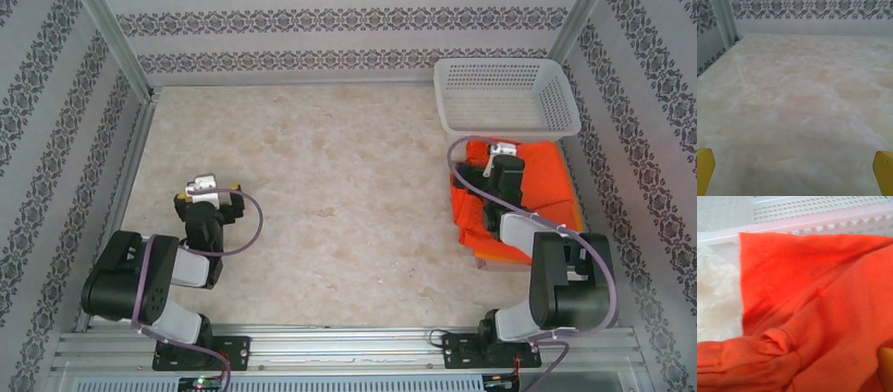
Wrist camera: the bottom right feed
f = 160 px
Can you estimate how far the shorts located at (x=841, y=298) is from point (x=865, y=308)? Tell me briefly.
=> Somewhere around 0.6 inches.
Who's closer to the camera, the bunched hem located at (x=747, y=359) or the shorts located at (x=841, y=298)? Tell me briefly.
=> Going with the bunched hem.
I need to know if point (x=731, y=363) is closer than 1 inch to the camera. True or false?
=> false
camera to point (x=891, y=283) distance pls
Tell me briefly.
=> Estimated at 3.8 inches.
